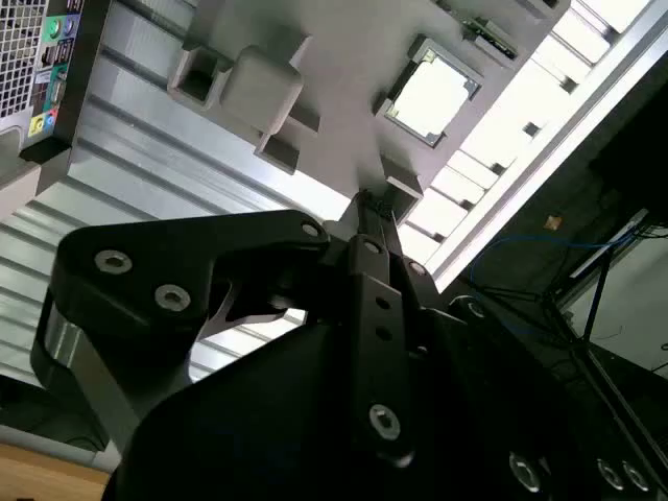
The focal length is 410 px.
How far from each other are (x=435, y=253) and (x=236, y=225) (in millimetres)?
311

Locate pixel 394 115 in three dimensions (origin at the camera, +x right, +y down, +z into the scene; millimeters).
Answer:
(46, -99, 307)

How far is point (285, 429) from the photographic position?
0.07 metres

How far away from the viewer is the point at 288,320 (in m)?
0.43

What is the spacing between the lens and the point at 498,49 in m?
0.27

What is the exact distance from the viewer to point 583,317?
1312mm

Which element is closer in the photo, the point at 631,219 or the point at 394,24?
the point at 394,24

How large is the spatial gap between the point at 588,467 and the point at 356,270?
63 mm

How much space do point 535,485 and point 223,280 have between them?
0.07 metres

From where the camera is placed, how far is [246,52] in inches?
6.72

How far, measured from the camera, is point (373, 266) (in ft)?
0.38

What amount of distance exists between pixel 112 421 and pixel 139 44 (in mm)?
304

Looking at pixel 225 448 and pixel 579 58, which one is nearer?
pixel 225 448

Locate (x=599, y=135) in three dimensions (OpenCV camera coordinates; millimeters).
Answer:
(704, -299, 1077)

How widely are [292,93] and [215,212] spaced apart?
0.21 m

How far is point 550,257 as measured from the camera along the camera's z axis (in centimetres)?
128.5

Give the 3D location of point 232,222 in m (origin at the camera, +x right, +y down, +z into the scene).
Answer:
(-0.026, -0.007, 0.106)

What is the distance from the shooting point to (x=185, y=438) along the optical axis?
5.6 centimetres

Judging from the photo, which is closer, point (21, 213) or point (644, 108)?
point (21, 213)

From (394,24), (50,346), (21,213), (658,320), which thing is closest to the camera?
(50,346)

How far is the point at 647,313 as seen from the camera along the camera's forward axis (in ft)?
4.31

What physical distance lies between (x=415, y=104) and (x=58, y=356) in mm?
278

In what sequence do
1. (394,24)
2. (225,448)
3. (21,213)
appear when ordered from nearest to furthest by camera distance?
1. (225,448)
2. (394,24)
3. (21,213)
